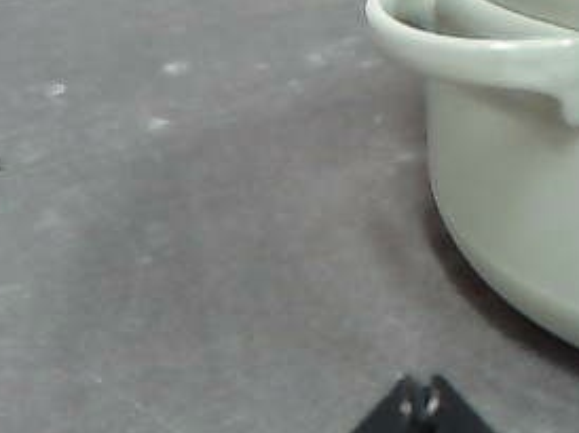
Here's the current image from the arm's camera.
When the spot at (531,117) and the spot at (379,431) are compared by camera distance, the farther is the spot at (531,117).
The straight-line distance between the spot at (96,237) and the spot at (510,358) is 18.9 cm.
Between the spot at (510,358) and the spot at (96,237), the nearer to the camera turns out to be the spot at (510,358).
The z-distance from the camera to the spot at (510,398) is 29.8 cm.
